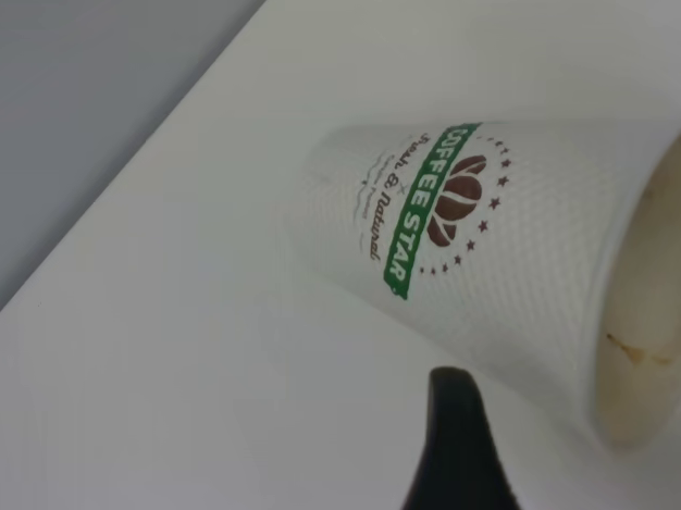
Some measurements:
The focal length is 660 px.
depth from camera for the spot at pixel (603,67)
Give it in mm.
253
What's the range from the camera to the spot at pixel (70,400), in mm?
413
Which of the spot at pixel (301,450) and the spot at pixel (576,52) is the camera farther from?
spot at pixel (301,450)
